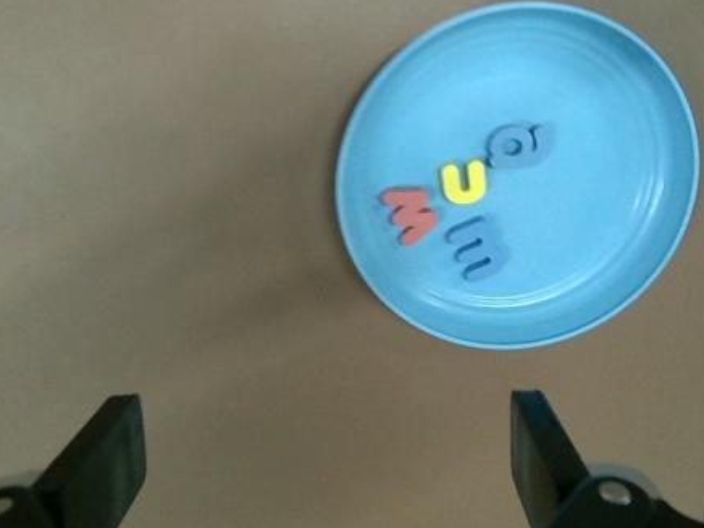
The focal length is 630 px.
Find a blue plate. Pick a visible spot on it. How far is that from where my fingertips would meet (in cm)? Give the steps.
Where the fingertips would meet: pixel (328, 401), depth ≈ 16.4 cm
Blue plate: pixel (554, 123), depth ≈ 34.9 cm
Forward = object depth − fingertip depth = 34.9 − 16.4 = 18.5 cm
Right of the fingertips ≈ 11.4 cm
Down from the fingertips ≈ -8.8 cm
Straight-line distance = √(forward² + right² + down²) = √(18.5² + 11.4² + (-8.8)²) = 23.4 cm
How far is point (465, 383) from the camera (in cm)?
40.3
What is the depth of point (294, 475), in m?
0.421
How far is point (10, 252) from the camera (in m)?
0.369
